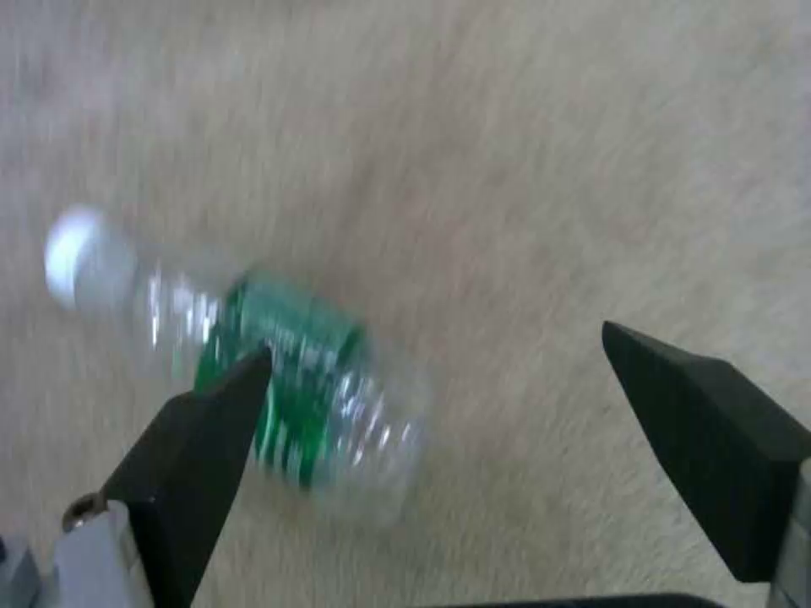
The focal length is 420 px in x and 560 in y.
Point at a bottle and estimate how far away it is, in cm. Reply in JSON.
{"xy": [342, 420], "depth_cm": 16.9}
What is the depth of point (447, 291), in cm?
23.4
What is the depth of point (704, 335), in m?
0.246
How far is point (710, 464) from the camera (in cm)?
8.4
